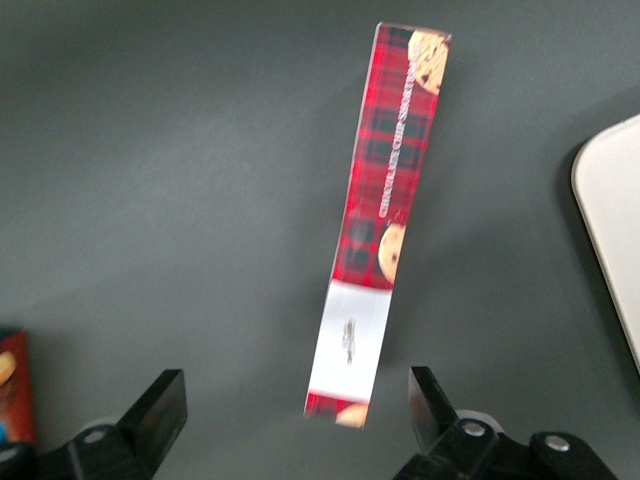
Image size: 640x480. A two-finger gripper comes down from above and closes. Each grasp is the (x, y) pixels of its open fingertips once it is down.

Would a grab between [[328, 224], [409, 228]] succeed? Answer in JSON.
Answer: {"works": true}

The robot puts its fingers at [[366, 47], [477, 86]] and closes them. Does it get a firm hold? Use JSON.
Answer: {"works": false, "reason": "off_balance"}

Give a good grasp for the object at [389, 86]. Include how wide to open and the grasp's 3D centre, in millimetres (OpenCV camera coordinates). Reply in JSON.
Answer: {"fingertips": [[321, 229], [409, 245]], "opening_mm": 58, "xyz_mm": [27, -5, 250]}

